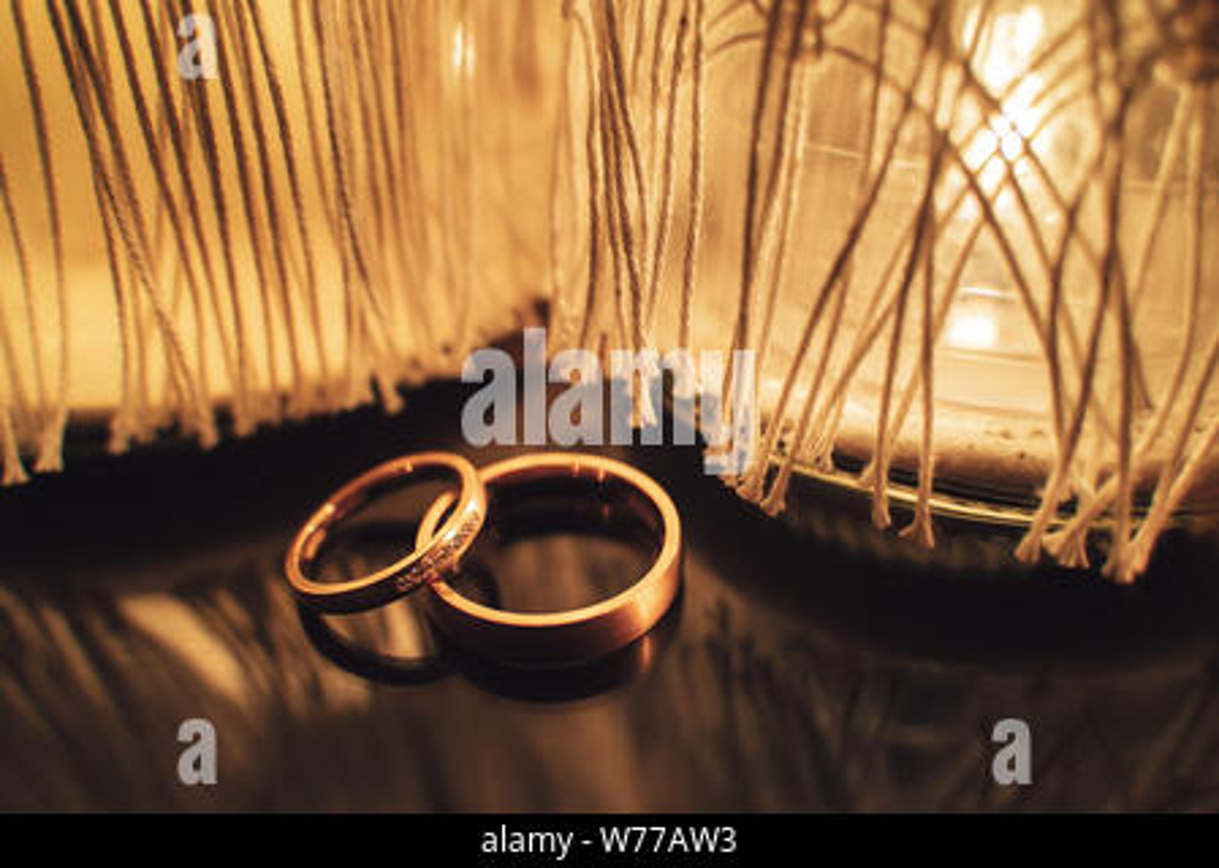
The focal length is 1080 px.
**Question:** Could you tell me how far apart the gold wedding ring at <576, 622> and pixel <332, 684> really are?
**Answer:** 22mm.

**Question:** Where along the depth axis is the gold wedding ring at <576, 622>, counting from the camera?
**Answer:** 85mm.

**Question:** Pixel <332, 684> is how far from the camera?
**Answer:** 89mm.

**Question:** What is the distance between the camera and pixel <221, 562>?
**Answer:** 99mm.

